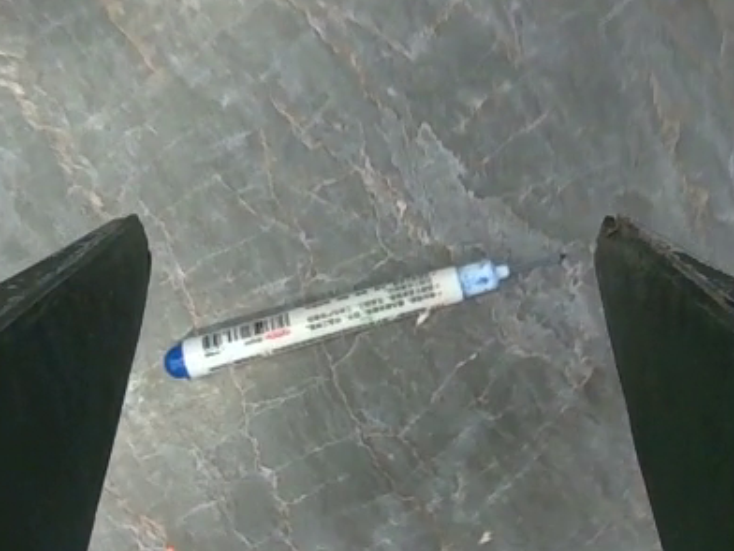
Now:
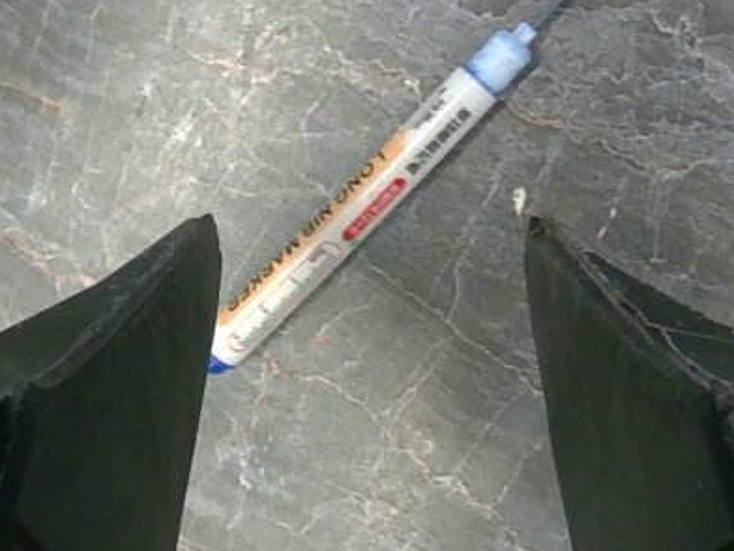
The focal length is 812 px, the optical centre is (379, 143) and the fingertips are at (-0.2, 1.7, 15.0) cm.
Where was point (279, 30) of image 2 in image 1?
[338, 120]
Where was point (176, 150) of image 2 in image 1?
[220, 153]
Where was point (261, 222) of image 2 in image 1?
[248, 233]
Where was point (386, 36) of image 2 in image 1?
[403, 167]
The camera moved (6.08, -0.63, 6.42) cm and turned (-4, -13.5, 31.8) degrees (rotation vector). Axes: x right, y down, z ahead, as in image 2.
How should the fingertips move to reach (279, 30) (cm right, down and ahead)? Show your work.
Match in image 1: (338, 120)
Lens distortion: small
With the camera's turn undone = (338, 120) rotated by (4, 13.5, -31.8) degrees = (500, 38)
Shift in x = 500 - 279 = 221 px
Pixels from centre = 500 - 379 = 121 px
Depth = (focal length × move right - pixels from centre × move ahead) / shift = (812 × 6.08 - 121 × 6.42) / 221 = (4936.96 - 776.82) / 221 = 4160.14 / 221 = 18.8 cm
Right of the camera = (x - centre x) × depth / focal length = (279 - 379) × 18.8 / 812 = -2.3 cm
Down from the camera = (y - centre y) × depth / focal length = (30 - 143) × 18.8 / 812 = -2.6 cm
Offset = (right, down, depth) - fingertips = (-2.3, -2.6, 18.8) - (-0.2, 1.7, 15.0) = (-2.1, -4.3, 3.8) cm
Would closing now pinch that exact spot? no
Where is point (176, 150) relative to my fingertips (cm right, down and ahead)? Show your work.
Match in image 1: (220, 153)
Lens distortion: small
With the camera's turn undone = (220, 153) rotated by (4, 13.5, -31.8) degrees = (417, 129)
Shift in x = 417 - 176 = 241 px
Pixels from centre = 417 - 379 = 38 px
Depth = (focal length × move right - pixels from centre × move ahead) / shift = (812 × 6.08 - 38 × 6.42) / 241 = (4936.96 - 243.96) / 241 = 4693 / 241 = 19.5 cm
Right of the camera = (x - centre x) × depth / focal length = (176 - 379) × 19.5 / 812 = -4.9 cm
Down from the camera = (y - centre y) × depth / focal length = (150 - 143) × 19.5 / 812 = 0.2 cm
Offset = (right, down, depth) - fingertips = (-4.9, 0.2, 19.5) - (-0.2, 1.7, 15.0) = (-4.7, -1.5, 4.5) cm
Would closing now pinch that exact spot? no
